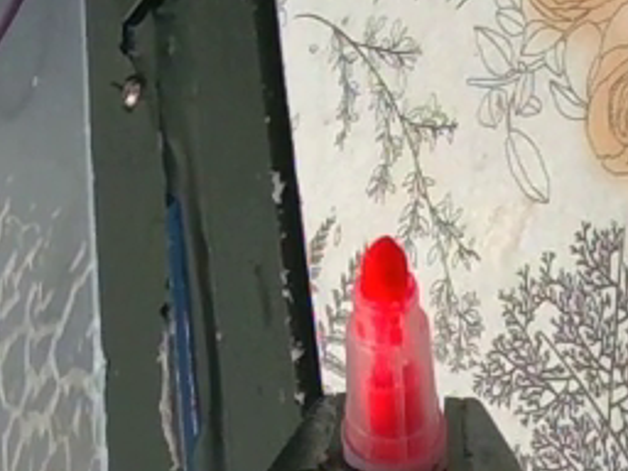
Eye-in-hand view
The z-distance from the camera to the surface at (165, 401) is 338 mm.
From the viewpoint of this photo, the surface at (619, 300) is 196 mm away.
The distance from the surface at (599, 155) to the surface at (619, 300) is 30 mm.
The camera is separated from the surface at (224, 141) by 339 mm.
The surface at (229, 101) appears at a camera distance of 339 mm.
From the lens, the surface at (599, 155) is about 206 mm away.
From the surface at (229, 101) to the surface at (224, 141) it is 12 mm.
